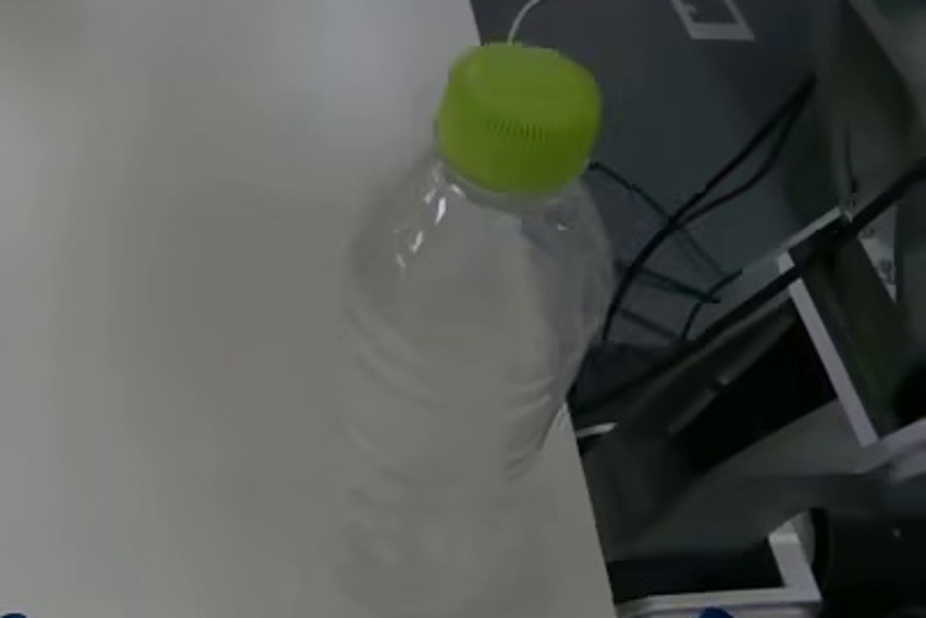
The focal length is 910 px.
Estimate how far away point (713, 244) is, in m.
1.50
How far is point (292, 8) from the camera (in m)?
0.54
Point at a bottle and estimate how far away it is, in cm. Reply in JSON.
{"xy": [467, 309], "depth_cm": 19.2}
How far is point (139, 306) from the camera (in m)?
0.40
